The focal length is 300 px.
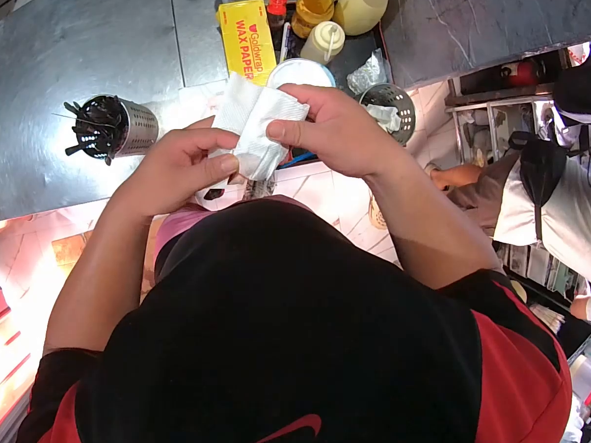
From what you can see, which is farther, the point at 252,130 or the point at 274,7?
the point at 274,7

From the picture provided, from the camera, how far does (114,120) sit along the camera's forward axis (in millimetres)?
453

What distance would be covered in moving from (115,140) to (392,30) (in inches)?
23.71

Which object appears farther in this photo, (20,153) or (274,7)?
(20,153)

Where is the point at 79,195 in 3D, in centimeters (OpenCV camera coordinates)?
(-51.8, -5.7, 59.0)

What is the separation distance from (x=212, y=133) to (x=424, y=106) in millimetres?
1397

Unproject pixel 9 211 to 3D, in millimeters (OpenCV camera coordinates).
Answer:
(-761, -11, 535)

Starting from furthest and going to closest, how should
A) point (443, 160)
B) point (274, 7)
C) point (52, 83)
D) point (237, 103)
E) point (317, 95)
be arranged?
point (443, 160) > point (52, 83) > point (274, 7) > point (237, 103) > point (317, 95)

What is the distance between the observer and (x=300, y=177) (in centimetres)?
145.0

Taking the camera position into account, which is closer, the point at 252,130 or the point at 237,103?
the point at 252,130

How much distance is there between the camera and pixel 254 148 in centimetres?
30.6

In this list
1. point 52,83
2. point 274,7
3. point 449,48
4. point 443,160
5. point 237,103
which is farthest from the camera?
point 443,160

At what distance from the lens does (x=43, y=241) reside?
1198 millimetres

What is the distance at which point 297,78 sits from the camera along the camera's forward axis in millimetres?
494

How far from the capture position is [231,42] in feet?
1.57

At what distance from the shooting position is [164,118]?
0.60 m

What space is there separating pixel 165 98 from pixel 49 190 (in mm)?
379

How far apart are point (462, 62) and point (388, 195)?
26.5cm

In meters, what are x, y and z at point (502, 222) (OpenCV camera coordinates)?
(0.649, 0.015, 0.777)

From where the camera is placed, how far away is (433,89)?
1.35 metres

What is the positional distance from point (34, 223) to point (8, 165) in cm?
90.4

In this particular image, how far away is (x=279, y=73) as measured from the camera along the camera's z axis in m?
0.49

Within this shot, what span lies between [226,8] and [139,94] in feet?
0.89
